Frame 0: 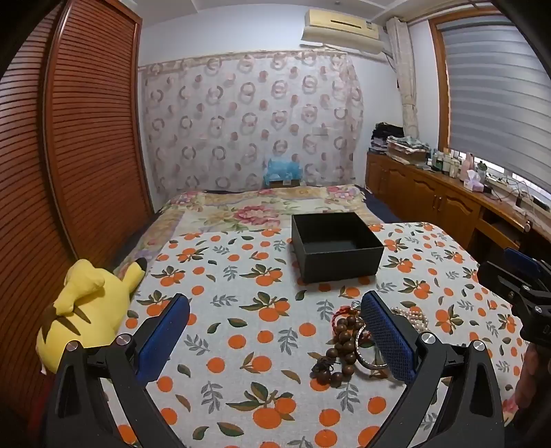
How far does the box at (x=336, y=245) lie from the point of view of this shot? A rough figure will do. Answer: I'd say 401 millimeters.
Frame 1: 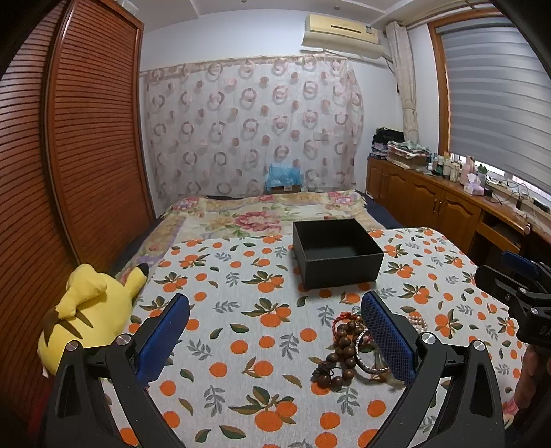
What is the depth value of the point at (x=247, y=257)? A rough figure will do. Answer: The depth is 400 millimeters.
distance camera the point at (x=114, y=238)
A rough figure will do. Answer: Somewhere near 815 millimeters.
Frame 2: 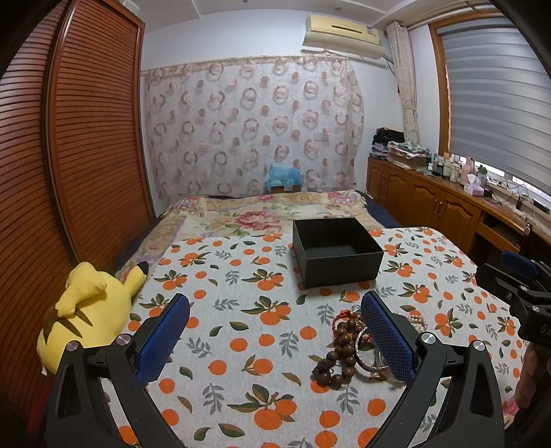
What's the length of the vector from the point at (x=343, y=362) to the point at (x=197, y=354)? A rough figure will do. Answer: Roughly 173 millimeters in a straight line.
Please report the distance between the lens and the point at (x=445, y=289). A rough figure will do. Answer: About 280 millimeters.
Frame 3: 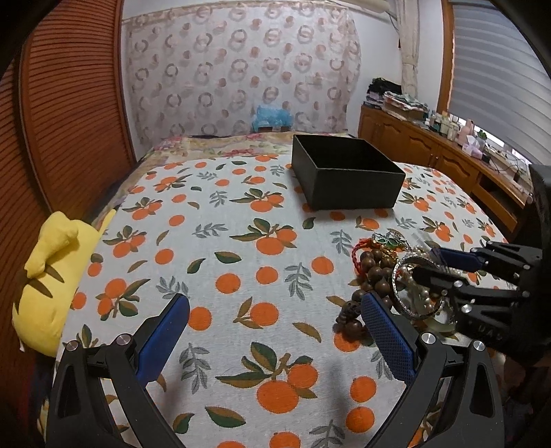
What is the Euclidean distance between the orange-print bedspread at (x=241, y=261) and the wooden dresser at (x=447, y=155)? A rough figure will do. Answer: Best guess: 1567 millimeters.
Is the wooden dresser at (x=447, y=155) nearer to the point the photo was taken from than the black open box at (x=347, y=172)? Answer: Nope
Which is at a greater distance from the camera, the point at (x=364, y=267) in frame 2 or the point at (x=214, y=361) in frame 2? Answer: The point at (x=364, y=267) in frame 2 is the farther one.
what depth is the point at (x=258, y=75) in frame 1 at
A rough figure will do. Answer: I'd estimate 1681 millimeters.
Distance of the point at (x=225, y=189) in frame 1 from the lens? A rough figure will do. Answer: Approximately 2192 millimeters.
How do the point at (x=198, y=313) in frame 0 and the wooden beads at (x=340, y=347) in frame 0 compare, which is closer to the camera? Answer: The wooden beads at (x=340, y=347) in frame 0 is the nearer one.
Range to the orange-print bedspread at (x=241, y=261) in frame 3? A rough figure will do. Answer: It's roughly 194 millimeters from the lens.
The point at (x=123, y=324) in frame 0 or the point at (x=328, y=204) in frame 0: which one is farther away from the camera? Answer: The point at (x=328, y=204) in frame 0 lies farther out.
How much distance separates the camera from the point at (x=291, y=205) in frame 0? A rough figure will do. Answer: Somewhere near 1346 millimeters.
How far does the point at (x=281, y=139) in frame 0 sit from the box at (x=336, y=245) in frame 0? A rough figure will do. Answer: It comes to 1923 millimeters.
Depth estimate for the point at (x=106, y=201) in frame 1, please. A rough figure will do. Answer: Estimated at 753 millimeters.
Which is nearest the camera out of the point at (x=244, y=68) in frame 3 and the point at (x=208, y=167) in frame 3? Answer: The nearer one is the point at (x=208, y=167) in frame 3.
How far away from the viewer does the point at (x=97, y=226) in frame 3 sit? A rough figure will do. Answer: It's 540 millimeters away.
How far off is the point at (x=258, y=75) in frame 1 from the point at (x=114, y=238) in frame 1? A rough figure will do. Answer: My estimate is 1932 millimeters.
